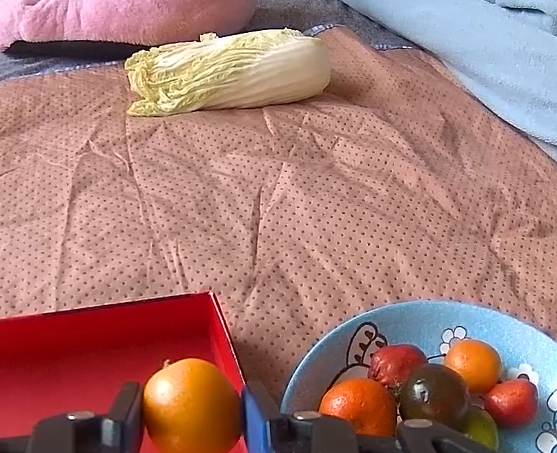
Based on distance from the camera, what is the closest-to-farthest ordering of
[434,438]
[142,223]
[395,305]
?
[434,438]
[395,305]
[142,223]

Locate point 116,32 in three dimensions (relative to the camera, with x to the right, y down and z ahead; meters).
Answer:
(-0.182, -0.233, 0.551)

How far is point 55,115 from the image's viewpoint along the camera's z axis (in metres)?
0.485

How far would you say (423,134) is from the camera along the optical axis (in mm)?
497

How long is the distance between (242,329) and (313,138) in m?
0.230

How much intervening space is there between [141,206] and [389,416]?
244mm

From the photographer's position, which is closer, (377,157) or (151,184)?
(151,184)

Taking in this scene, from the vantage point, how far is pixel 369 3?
750mm

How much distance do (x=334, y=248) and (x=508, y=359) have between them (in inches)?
5.71

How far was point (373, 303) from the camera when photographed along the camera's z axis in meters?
0.329

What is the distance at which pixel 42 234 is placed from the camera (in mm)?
352

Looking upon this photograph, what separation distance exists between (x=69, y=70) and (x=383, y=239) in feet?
1.407

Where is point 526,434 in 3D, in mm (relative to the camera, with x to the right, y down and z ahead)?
(153, 117, 259)

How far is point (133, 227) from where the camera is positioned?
364 mm

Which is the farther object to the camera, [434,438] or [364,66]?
[364,66]

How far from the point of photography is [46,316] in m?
0.252

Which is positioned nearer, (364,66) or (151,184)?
(151,184)

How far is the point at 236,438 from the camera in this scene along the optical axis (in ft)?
0.443

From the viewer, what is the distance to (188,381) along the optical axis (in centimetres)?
13.4

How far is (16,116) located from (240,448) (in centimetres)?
41.3

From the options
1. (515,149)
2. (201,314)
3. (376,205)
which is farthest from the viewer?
(515,149)

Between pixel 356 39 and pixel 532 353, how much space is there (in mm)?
450

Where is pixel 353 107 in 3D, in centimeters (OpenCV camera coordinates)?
(7.9, -12.2, 51.1)
